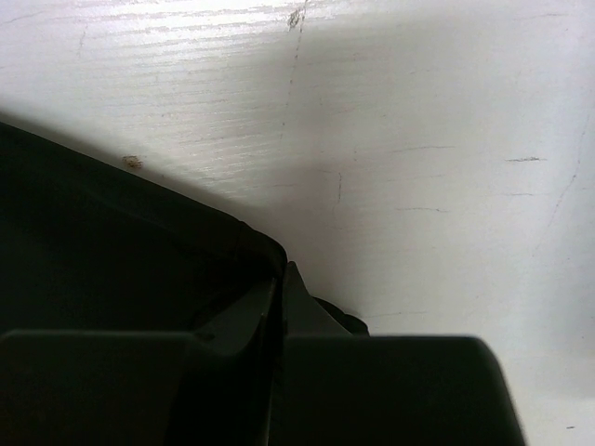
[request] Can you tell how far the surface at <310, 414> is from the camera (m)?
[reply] 0.029 metres
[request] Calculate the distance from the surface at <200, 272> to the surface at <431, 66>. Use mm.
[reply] 110 millimetres
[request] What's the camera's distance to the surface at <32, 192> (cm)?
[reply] 12.4 centimetres
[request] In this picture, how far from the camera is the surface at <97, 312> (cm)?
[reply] 14.6 centimetres
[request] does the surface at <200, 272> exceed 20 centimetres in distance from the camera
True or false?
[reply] false
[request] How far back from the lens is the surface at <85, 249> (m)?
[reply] 0.134 metres
